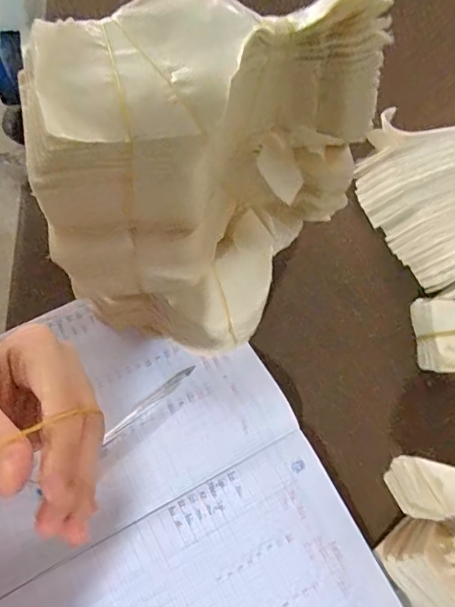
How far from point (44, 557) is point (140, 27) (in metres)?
0.33

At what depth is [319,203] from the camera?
364mm

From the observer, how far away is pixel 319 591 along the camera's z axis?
1.113ft

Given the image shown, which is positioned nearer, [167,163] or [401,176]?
[167,163]

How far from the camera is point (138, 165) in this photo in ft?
0.80

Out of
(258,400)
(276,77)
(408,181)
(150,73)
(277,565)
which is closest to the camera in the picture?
(150,73)

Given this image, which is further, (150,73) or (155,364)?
(155,364)

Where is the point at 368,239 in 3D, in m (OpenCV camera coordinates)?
(0.120, -0.055, 0.434)

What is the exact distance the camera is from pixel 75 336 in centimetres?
38.6

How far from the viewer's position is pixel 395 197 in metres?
0.43

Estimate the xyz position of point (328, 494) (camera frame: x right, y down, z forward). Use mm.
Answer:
(73, 139, 360)

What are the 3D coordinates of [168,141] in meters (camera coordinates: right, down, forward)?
(-0.028, -0.076, 0.236)

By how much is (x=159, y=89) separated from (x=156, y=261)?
0.319ft

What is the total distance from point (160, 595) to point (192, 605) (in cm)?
2.3

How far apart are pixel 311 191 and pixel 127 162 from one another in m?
0.16

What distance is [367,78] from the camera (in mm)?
287

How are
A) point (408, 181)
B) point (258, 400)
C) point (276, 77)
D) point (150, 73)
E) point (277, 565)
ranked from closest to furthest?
point (150, 73)
point (276, 77)
point (277, 565)
point (258, 400)
point (408, 181)

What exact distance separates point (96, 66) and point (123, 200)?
0.205 ft

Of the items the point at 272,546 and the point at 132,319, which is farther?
the point at 132,319

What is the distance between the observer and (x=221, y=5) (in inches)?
10.25

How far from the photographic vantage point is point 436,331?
397mm

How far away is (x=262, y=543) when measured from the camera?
13.57 inches

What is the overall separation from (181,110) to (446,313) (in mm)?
268
